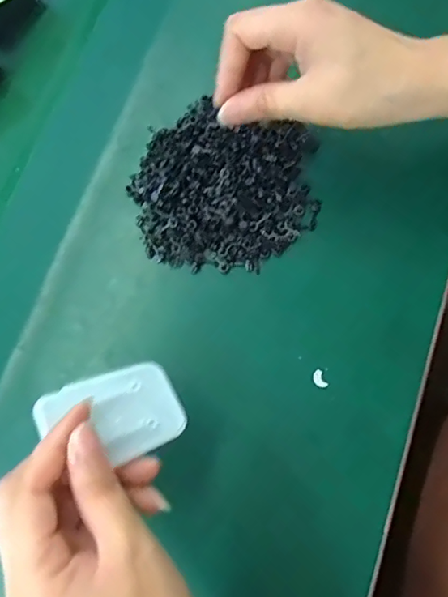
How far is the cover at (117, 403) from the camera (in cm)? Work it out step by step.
Edges: (39, 438), (170, 381)
Physical span ≈ 7.2 cm
Span in pixels = √((170 − 39)² + (438 − 381)²) = 143 px
Focal length ≈ 510 px
Depth = focal length × physical span / span in pixels = 510 × 7.2 / 143 = 25.7 cm
